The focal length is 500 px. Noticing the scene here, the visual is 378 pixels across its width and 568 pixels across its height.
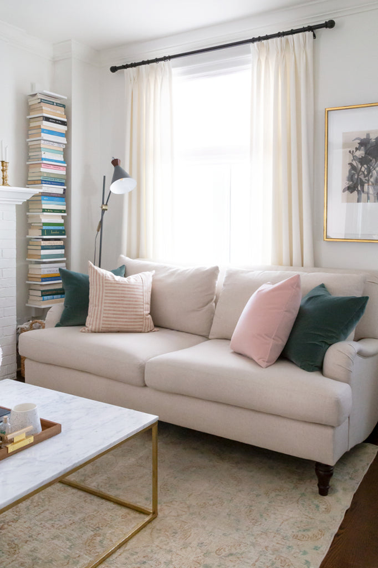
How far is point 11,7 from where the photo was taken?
336 cm

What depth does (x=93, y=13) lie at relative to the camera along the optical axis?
11.4ft

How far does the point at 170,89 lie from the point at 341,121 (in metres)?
1.36

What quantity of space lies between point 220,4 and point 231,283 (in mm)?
1865

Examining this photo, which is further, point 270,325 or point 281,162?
point 281,162

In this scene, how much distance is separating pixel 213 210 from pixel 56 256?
133 centimetres

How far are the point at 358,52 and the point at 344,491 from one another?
2565 millimetres

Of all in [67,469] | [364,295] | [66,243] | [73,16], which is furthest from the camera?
[66,243]

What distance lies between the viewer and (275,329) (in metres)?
2.40

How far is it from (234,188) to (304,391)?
1.99 metres

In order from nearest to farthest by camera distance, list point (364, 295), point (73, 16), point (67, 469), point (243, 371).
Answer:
point (67, 469)
point (243, 371)
point (364, 295)
point (73, 16)

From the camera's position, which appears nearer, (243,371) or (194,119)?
(243,371)

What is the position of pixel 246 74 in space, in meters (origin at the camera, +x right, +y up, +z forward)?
(0.41, 1.50, 3.56)

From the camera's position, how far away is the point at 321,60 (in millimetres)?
3246

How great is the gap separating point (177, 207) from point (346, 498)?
2.47 metres

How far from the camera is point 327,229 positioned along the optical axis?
10.7ft

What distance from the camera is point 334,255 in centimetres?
328

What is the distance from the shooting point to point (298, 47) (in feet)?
10.7

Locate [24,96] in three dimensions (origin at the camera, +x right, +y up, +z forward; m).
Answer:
(-1.30, 1.48, 3.93)

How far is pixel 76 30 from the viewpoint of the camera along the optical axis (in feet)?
12.4

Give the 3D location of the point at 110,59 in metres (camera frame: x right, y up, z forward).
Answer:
(-0.66, 1.88, 4.18)

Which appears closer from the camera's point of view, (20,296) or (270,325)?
(270,325)

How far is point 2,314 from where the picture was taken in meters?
3.63
